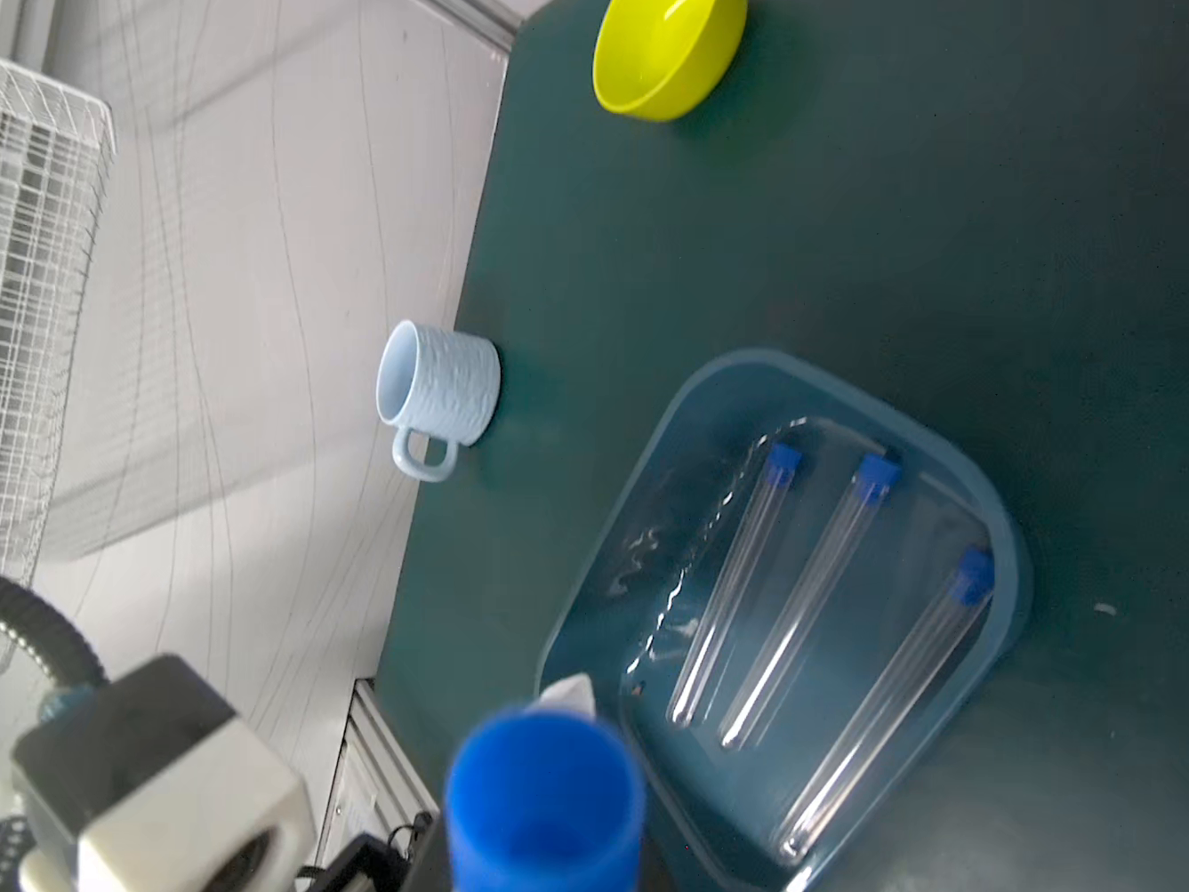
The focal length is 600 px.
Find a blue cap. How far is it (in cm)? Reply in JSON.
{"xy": [976, 572], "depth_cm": 24.1}
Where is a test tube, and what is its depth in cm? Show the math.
Pixel: (756, 698)
Edge pixels: (730, 748), (885, 458)
Size in pixels = √((885 − 730)² + (748 − 458)²) = 329 px
Real size ≈ 15.7 cm
Depth = focal length × real size / size in pixels = 600 × 15.7 / 329 = 28.6 cm
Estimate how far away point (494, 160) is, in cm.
65.8
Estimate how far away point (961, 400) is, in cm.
25.9
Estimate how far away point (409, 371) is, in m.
0.547
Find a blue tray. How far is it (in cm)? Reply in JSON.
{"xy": [756, 394], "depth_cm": 30.4}
